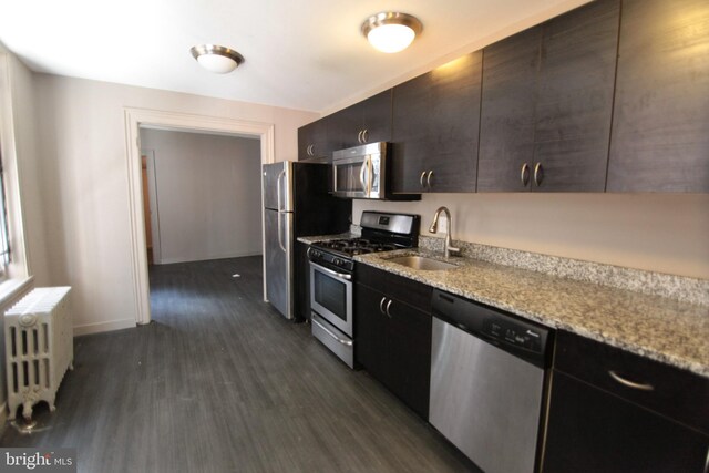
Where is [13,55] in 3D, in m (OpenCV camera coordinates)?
(-2.52, -1.34, 2.38)

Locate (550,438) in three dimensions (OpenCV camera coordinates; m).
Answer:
(0.75, 0.77, 1.23)

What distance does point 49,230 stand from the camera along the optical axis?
113 inches

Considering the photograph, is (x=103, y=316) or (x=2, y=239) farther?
(x=103, y=316)

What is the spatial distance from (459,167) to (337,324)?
1520 mm

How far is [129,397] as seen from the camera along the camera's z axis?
2166mm

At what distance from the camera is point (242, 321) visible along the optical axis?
3434 millimetres

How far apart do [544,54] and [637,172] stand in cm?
69

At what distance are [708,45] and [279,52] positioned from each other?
7.43 feet

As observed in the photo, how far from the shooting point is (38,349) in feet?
6.42

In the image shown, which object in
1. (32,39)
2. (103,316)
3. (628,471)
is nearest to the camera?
(628,471)

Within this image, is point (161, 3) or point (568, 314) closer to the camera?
point (568, 314)

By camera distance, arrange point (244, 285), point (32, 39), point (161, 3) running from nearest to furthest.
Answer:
point (161, 3) < point (32, 39) < point (244, 285)

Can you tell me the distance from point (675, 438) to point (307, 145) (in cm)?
355

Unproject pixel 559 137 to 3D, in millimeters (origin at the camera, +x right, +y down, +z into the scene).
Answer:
(937, -450, 1466)

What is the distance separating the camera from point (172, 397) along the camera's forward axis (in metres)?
2.18

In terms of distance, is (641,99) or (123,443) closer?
(641,99)

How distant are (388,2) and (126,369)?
311 centimetres

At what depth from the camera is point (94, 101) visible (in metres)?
2.95

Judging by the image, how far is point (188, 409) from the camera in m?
2.05

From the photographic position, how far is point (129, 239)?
3186 millimetres

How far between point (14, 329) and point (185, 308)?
6.34 feet

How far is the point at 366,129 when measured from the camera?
271 cm
